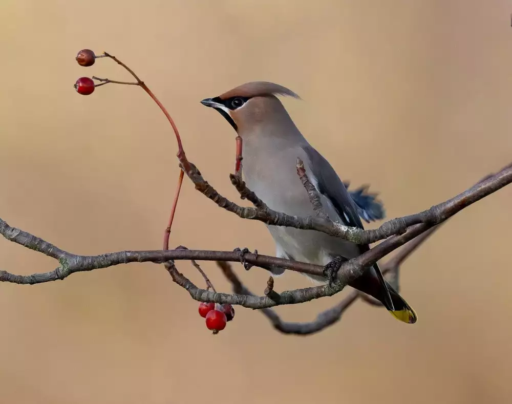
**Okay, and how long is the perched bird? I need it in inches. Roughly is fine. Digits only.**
8

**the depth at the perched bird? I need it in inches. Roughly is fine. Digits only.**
23

